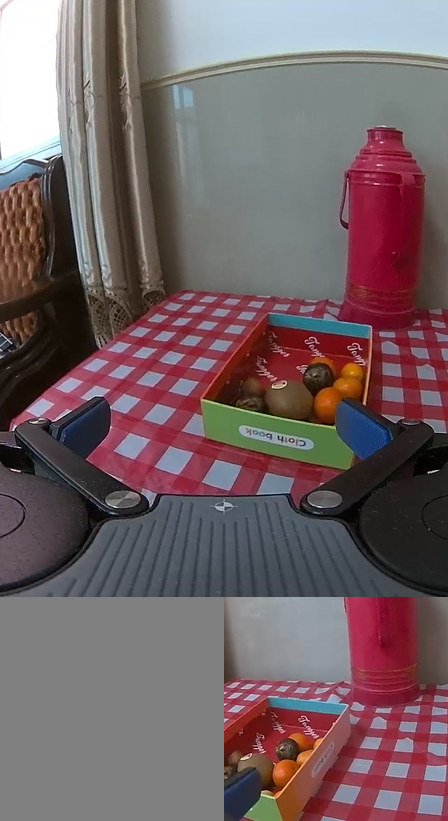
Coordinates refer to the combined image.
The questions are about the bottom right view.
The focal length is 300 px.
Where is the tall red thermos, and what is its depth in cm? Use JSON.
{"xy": [382, 616], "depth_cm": 52.1}
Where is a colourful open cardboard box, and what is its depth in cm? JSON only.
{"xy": [323, 769], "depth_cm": 41.6}
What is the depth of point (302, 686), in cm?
74.5
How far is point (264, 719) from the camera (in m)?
0.546
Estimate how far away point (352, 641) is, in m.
0.605
